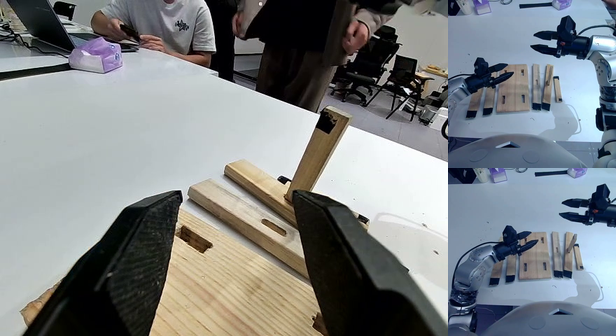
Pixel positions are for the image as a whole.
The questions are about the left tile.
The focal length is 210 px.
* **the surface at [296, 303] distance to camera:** 0.163 m.
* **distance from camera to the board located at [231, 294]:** 0.159 m.
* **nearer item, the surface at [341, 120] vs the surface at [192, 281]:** The surface at [192, 281].
